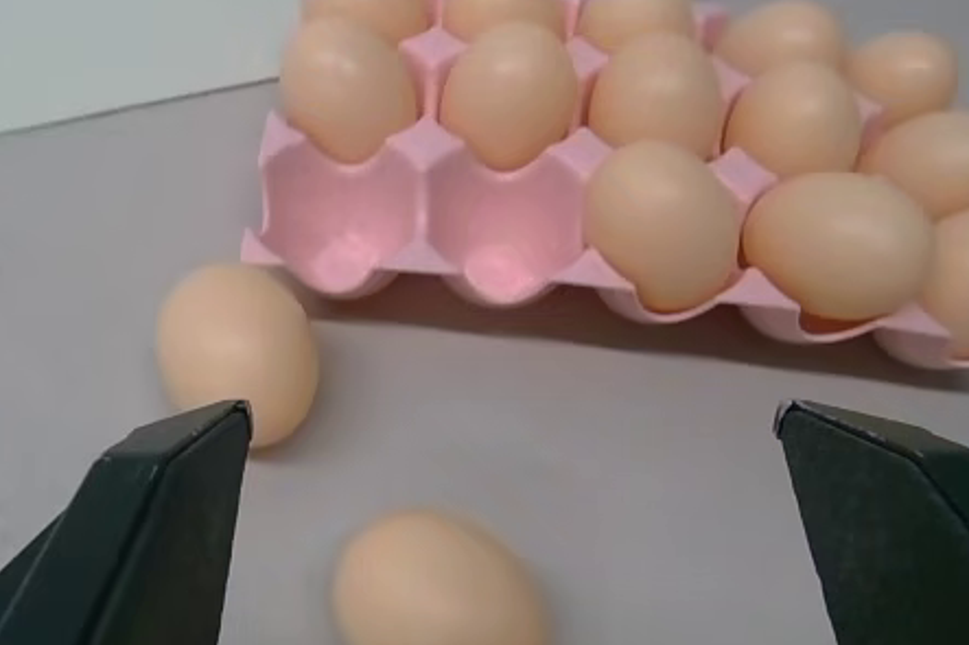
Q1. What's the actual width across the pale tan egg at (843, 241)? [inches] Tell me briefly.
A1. I'd put it at 1.9 inches.

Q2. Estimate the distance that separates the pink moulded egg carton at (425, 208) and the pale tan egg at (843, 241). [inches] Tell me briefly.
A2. approx 4.4 inches

